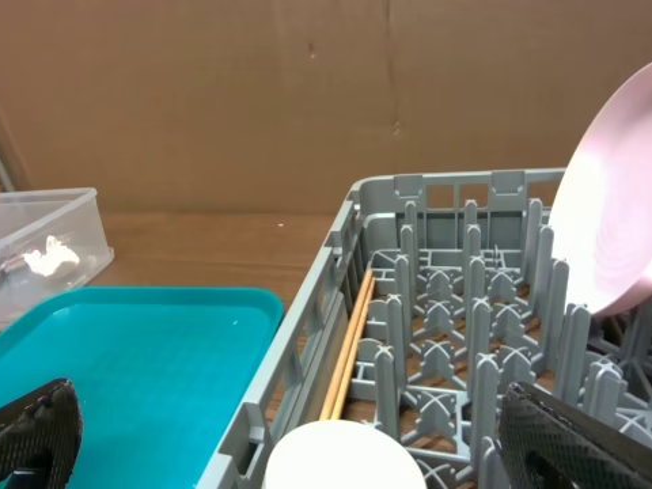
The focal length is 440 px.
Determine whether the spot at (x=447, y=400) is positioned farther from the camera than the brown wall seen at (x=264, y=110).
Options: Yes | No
No

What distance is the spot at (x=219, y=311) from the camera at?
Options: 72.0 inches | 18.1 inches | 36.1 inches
18.1 inches

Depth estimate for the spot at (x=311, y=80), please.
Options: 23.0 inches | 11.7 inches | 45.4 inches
23.0 inches

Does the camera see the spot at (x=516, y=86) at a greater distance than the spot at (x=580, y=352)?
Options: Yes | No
Yes

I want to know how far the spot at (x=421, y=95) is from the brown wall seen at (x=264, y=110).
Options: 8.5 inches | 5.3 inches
8.5 inches

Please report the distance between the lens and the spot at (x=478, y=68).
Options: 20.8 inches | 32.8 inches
20.8 inches

